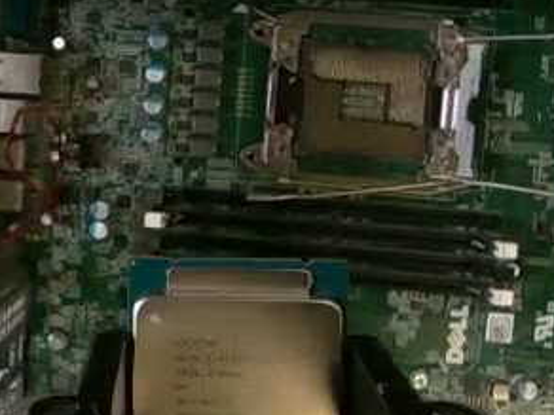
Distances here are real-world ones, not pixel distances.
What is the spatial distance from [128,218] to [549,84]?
7.73 inches

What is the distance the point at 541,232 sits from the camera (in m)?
0.35

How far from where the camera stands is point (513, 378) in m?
0.36

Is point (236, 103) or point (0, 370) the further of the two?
point (236, 103)

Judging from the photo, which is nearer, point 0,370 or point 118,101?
point 0,370

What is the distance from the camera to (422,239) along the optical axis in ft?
1.13

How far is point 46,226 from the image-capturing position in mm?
333

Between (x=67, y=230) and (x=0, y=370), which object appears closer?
(x=0, y=370)

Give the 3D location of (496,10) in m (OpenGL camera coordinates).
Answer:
(0.095, 0.087, -0.335)

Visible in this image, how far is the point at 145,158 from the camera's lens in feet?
1.11

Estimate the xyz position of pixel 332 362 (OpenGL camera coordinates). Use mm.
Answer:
(10, -28, -140)

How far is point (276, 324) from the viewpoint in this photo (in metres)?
0.14

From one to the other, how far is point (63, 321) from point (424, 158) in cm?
18.1

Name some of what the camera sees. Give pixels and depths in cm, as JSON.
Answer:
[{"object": "cpu", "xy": [238, 385], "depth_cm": 13.9}, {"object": "socket", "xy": [363, 105], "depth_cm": 33.4}]

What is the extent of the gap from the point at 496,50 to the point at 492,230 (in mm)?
79

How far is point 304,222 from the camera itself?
34.1 centimetres

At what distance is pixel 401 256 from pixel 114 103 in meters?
0.15

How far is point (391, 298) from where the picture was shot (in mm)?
350
